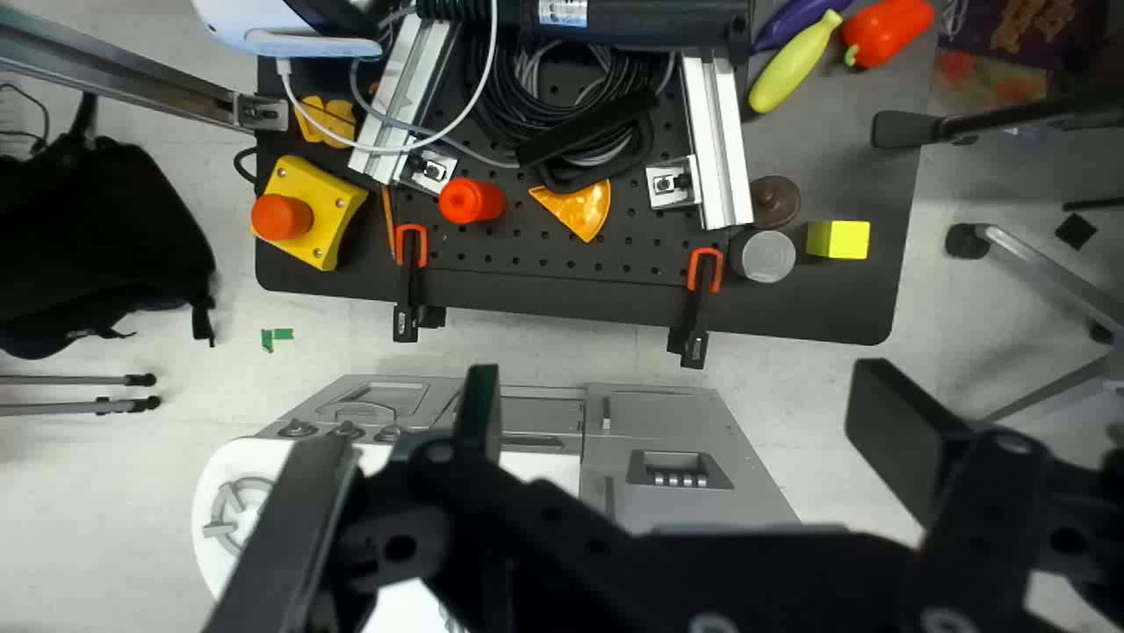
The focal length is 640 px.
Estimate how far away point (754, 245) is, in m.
0.527
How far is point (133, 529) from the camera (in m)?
1.526
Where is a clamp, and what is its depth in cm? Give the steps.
Position in the image: (688, 337)
Opposite edges: (682, 367), (707, 248)
Size in pixels = √((707 - 682)² + (367 - 248)²) = 122 px
True size ≈ 10.8 cm
Distance = focal length · true size / size in pixels = 640 · 10.8 / 122 = 56.7 cm
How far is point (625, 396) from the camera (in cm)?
122.2
